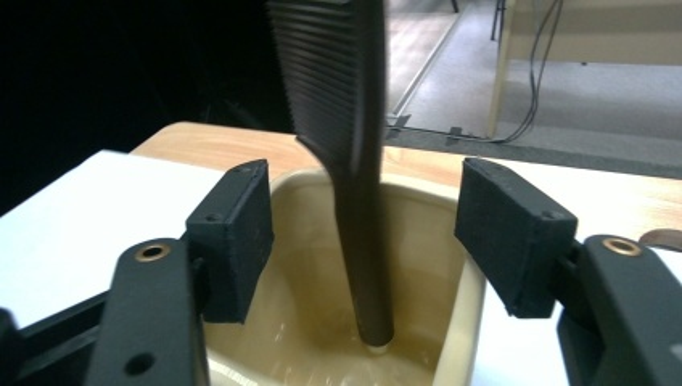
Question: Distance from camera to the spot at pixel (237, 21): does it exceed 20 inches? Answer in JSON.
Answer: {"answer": true}

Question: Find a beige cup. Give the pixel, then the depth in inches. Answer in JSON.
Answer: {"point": [462, 322], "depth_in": 3.3}

